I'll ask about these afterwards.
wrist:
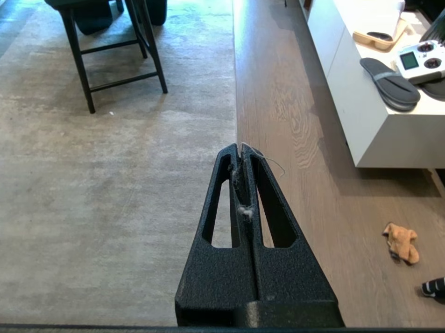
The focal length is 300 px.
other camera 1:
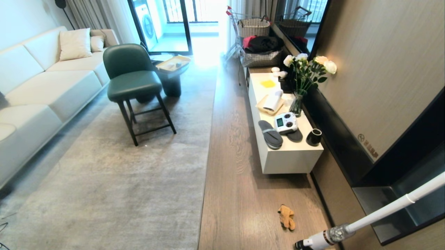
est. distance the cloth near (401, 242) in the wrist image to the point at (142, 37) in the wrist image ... 162 centimeters
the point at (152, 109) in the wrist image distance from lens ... 158 centimeters
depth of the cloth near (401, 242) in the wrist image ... 111 centimeters
